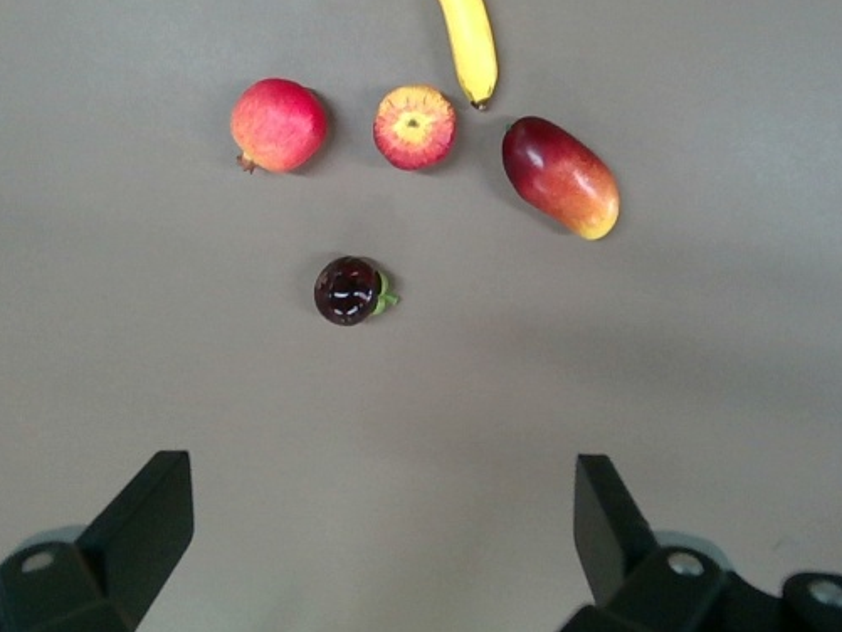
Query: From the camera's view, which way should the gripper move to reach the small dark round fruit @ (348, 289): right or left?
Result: left
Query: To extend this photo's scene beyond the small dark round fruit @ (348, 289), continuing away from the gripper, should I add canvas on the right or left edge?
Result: left
